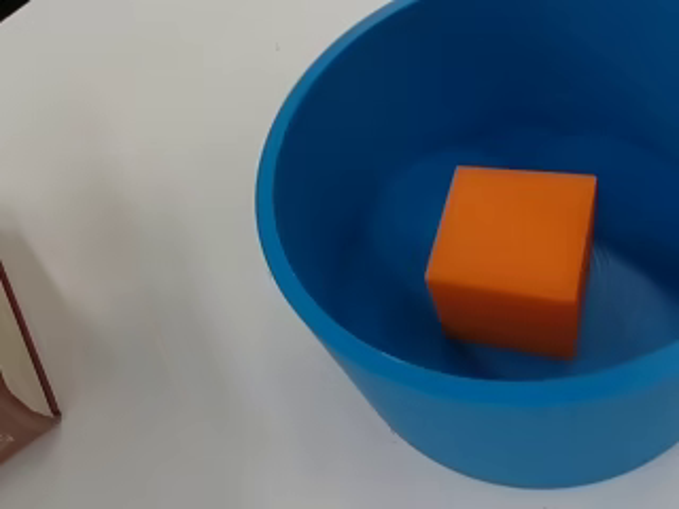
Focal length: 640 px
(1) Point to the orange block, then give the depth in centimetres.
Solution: x=516, y=259, 23.0 cm
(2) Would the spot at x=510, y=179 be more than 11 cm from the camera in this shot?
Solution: Yep
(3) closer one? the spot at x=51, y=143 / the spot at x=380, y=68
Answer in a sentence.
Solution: The spot at x=380, y=68 sits closer.
